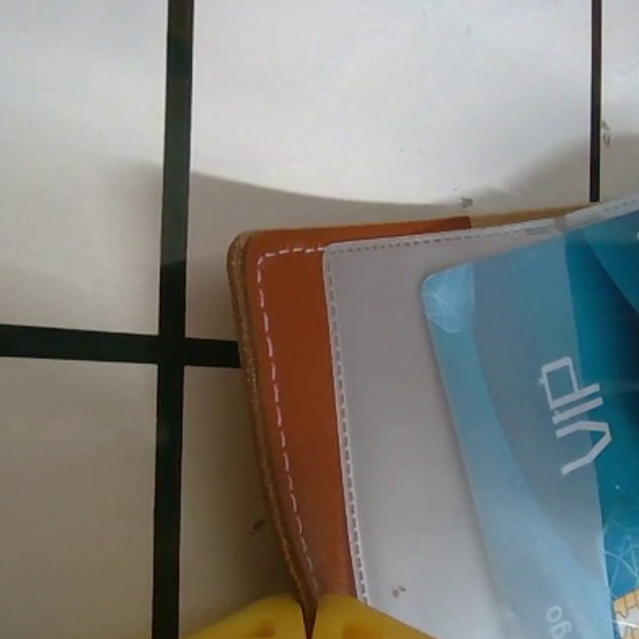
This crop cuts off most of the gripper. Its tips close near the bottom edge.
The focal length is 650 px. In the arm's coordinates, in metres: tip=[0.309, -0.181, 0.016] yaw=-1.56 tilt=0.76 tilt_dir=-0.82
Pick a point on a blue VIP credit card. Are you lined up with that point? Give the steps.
Blue VIP credit card: at (561, 334)
Where the gripper would land, going straight down: (283, 617)
Gap right in the picture ≈ 0.040 m
Gap up in the picture ≈ 0.045 m
Picture right, in the arm's axes = (cos(yaw), sin(yaw)) = (cos(-1.56), sin(-1.56)) = (0.011, -1.000)
Picture up, in the arm's axes = (-sin(yaw), cos(yaw)) = (1.000, 0.011)
Move = gap right × picture right + gap up × picture up = 0.040 × (0.011, -1.000) + 0.045 × (1.000, 0.011) = (0.045, -0.040) m
New position = tip + move = (0.309, -0.181) + (0.045, -0.040) = (0.354, -0.221) m
Length of the move = √(0.045² + (-0.040)²) = 0.060 m
Lined up (within 0.02 m)? 0.060 ≥ 0.02, so no
